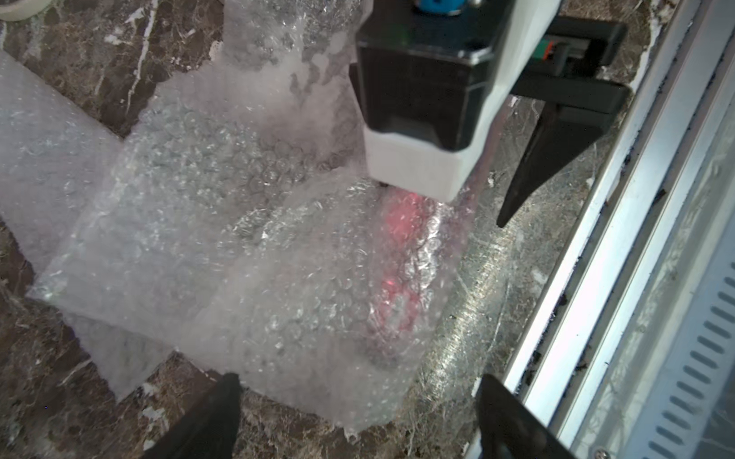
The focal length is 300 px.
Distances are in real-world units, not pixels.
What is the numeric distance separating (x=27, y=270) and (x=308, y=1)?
12.80 inches

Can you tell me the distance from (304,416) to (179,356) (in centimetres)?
11.0

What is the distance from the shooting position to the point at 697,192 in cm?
22.9

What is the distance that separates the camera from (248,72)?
0.250 meters

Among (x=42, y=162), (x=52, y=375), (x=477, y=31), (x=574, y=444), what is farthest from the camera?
(x=52, y=375)

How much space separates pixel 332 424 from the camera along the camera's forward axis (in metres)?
0.232

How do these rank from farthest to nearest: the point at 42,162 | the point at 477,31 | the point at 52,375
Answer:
the point at 52,375
the point at 42,162
the point at 477,31

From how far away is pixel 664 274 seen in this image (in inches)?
8.86

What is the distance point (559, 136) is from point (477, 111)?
8.9 cm

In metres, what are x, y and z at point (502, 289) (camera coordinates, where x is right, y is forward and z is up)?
(0.101, 0.232, -0.042)

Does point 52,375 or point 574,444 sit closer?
point 574,444

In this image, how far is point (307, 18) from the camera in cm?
25.0

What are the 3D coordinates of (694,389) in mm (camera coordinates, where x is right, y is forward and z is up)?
(227, 220, -104)

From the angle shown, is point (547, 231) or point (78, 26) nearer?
point (547, 231)

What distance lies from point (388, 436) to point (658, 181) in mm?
271

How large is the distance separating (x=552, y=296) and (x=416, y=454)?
149 mm

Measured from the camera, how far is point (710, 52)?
0.235 m

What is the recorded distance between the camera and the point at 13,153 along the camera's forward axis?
0.618 ft

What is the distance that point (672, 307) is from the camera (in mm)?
224

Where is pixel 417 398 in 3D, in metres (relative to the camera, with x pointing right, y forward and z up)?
(0.036, 0.230, -0.118)

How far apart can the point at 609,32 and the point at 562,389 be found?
21.7 cm

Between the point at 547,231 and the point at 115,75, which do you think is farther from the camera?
the point at 115,75

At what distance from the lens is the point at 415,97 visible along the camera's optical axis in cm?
6.9
